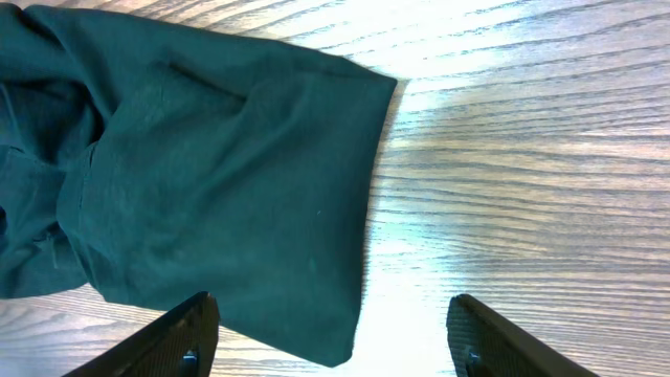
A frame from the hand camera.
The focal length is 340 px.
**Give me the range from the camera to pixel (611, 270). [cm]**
18.9

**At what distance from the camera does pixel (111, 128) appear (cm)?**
23.7

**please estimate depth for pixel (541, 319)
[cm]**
20.9

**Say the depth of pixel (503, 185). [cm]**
19.1

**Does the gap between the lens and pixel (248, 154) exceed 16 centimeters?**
Yes

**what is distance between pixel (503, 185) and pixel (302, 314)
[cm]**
16.0

